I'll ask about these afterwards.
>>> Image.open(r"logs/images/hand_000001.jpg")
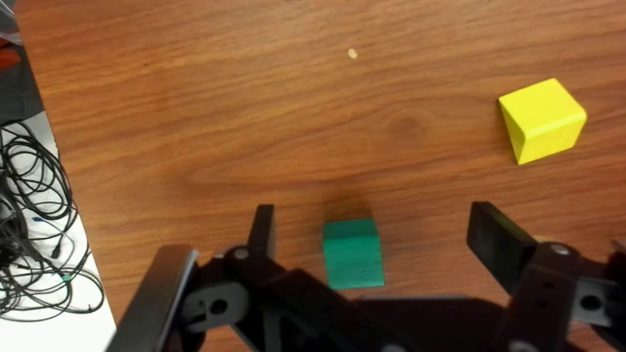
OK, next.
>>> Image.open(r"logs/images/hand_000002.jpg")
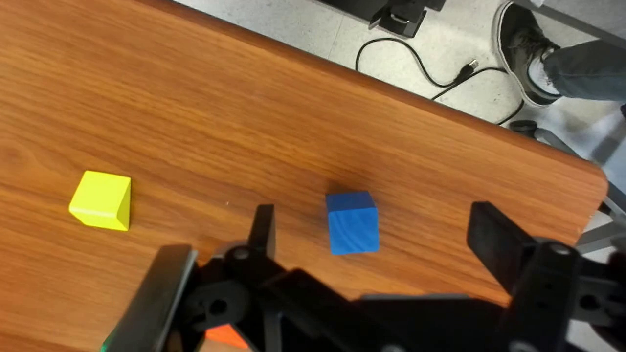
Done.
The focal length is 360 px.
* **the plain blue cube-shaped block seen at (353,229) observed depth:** 21.1 cm.
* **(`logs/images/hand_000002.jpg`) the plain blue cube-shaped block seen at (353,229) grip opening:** 2.9 cm.
